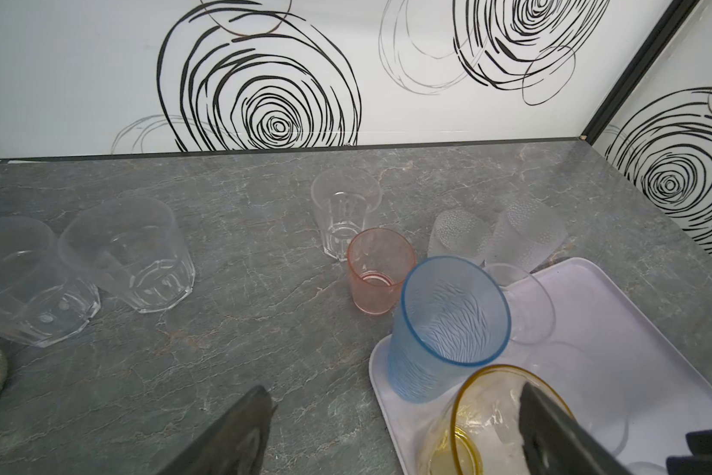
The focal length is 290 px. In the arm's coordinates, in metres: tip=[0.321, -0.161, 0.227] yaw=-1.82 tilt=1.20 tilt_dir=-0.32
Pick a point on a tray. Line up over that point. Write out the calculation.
Tray: at (675, 404)
Spot straight below the gripper: (349, 471)
Gap right in the image ~ 0.377 m
Gap up in the image ~ 0.058 m
Image right, in the arm's axes = (cos(yaw), sin(yaw)) = (cos(-1.82), sin(-1.82)) = (-0.247, -0.969)
Image up, in the arm's axes = (-sin(yaw), cos(yaw)) = (0.969, -0.247)
Move = gap right * image right + gap up * image up = 0.377 * (-0.247, -0.969) + 0.058 * (0.969, -0.247) = (-0.037, -0.380) m
Goal = tip + move = (0.321, -0.161) + (-0.037, -0.380) = (0.284, -0.541) m
Distance to move = sqrt((-0.037)**2 + (-0.380)**2) = 0.382 m
Already lined up (within 0.02 m)? 0.382 >= 0.02, so no
